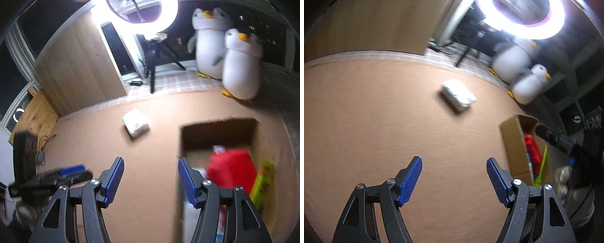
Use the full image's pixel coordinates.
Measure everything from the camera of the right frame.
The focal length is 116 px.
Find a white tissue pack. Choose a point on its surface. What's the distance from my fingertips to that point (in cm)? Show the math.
Where the fingertips would meet: pixel (454, 157), depth ≈ 13.1 cm
White tissue pack: pixel (459, 94), depth ≈ 24.7 cm
Forward = object depth − fingertip depth = 24.7 − 13.1 = 11.6 cm
Right of the fingertips ≈ 0.9 cm
Down from the fingertips ≈ -10.7 cm
Straight-line distance = √(forward² + right² + down²) = √(11.6² + 0.9² + (-10.7)²) = 15.8 cm
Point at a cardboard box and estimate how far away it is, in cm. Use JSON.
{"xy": [512, 142], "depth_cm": 26.6}
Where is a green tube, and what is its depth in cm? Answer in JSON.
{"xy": [541, 168], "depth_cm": 24.8}
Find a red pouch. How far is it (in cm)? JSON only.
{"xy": [531, 149], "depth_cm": 25.9}
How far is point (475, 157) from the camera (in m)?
0.232
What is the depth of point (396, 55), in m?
0.256
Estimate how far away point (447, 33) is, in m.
0.318
